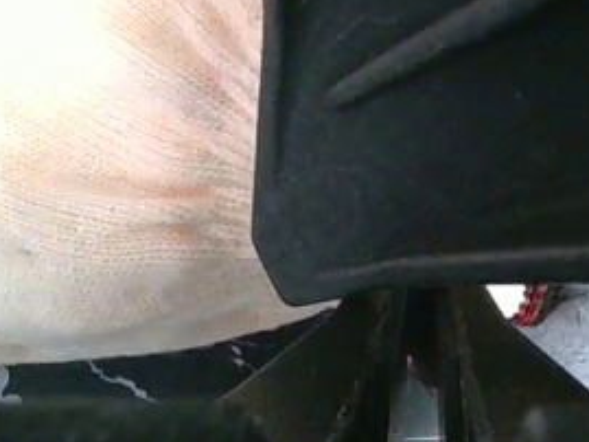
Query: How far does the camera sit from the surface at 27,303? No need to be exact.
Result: 0.18 m.
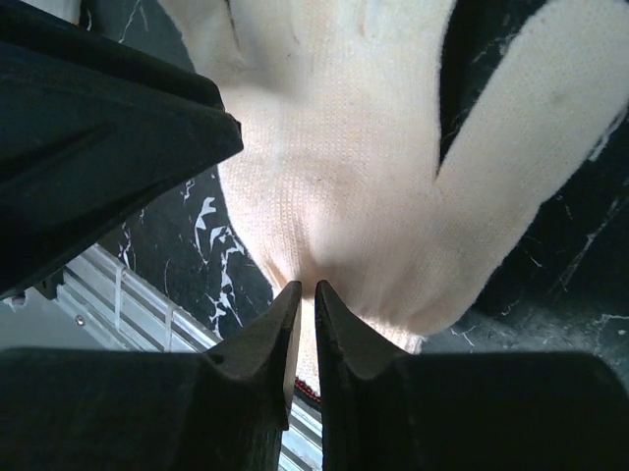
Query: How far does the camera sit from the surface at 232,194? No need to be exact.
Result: 0.16 m.
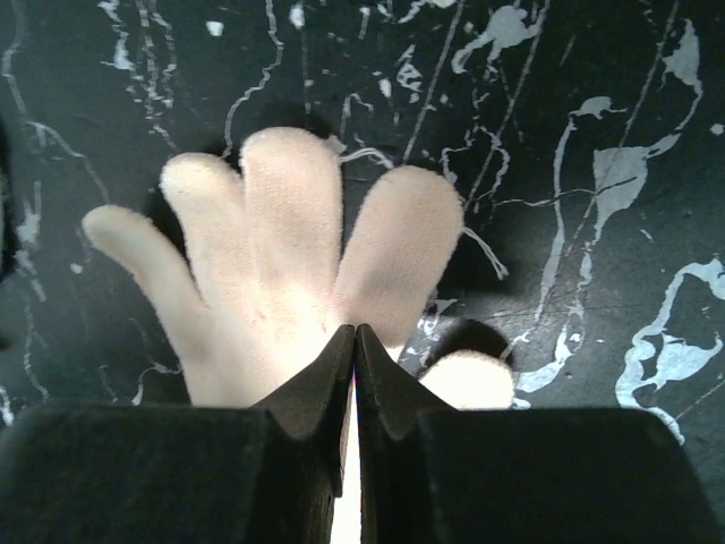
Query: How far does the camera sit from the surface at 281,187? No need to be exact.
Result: 0.14 m.
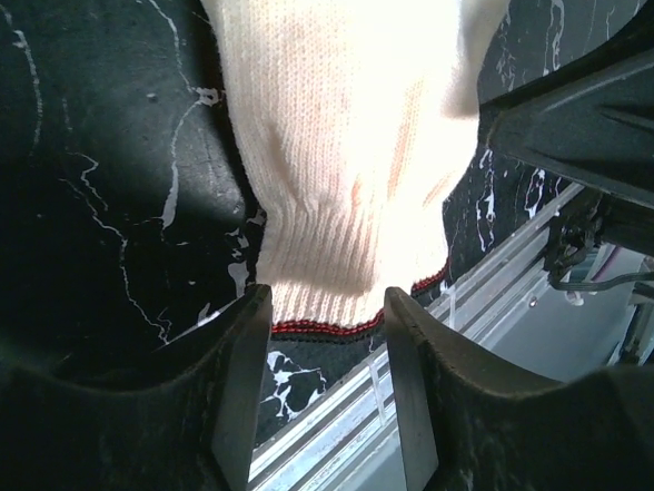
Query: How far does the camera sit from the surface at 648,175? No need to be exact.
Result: 0.15 m.
